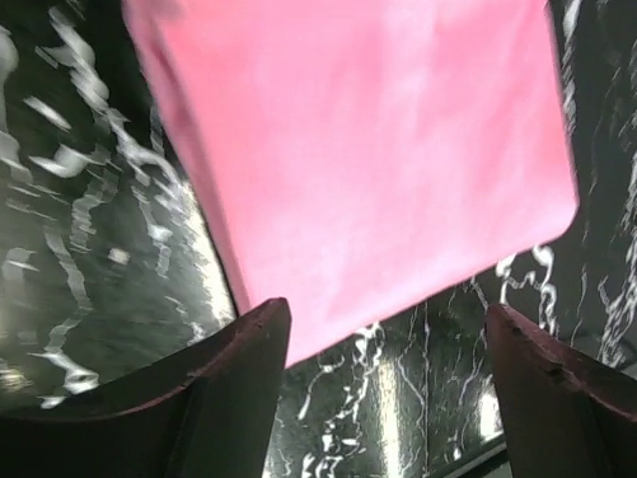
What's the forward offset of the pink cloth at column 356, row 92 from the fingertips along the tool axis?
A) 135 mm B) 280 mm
A) 135 mm
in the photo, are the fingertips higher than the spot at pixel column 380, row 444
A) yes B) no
A) yes
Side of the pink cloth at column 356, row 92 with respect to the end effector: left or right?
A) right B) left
B) left
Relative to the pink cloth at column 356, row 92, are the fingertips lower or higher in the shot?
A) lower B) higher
A) lower
